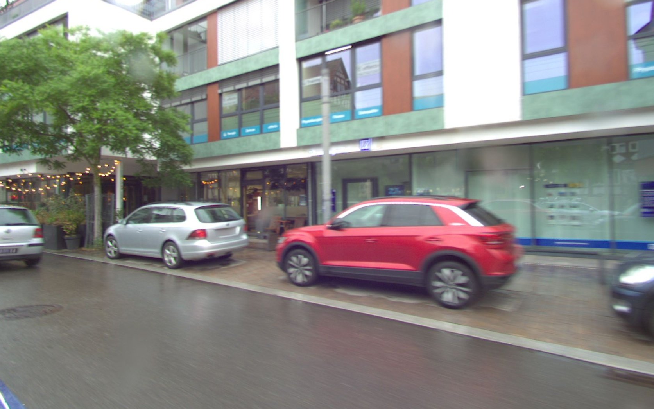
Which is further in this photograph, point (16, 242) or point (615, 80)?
point (615, 80)

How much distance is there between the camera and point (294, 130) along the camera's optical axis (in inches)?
521

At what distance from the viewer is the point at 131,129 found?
32.0 feet

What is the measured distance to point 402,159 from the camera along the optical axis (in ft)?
46.8

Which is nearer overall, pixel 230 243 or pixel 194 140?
pixel 230 243

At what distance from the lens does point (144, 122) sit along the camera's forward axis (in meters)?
11.5

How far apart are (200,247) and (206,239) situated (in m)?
0.28

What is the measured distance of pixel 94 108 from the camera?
9.56 metres

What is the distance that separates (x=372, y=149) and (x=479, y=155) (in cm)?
318

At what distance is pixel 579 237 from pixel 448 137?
422 centimetres

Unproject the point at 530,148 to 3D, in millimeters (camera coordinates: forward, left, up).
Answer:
(10996, -5547, 1496)

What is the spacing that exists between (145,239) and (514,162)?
10.0m

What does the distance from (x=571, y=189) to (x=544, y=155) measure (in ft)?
3.67

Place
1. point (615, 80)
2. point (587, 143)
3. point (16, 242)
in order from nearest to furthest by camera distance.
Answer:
point (16, 242) < point (615, 80) < point (587, 143)

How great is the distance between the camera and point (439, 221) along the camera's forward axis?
5.77m

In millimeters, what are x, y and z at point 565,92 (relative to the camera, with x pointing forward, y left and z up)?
(9211, -5434, 2493)

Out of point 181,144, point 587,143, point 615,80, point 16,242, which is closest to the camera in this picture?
point 16,242

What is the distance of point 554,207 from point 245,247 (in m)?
8.24

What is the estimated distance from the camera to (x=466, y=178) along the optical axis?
12.1m

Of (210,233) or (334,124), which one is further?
(334,124)

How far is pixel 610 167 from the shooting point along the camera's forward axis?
10257 millimetres

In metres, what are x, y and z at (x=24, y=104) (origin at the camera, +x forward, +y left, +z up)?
(8.97, 7.34, 2.35)

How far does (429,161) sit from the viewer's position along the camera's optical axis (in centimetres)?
1277
